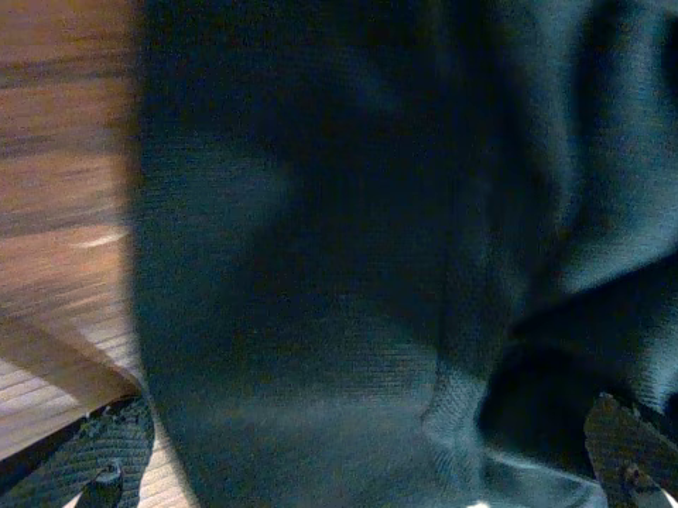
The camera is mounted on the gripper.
What vertical offset, in the gripper frame, lies between the grey garment at (475,199) and the gripper's approach axis?
Up: 1.5 inches.
Sideways, where's the grey garment at (475,199) compared to the fingertips?
Right: 0.9 inches.
Determine the axial distance between the fingertips and the grey garment at (475,199).
1.0 inches.
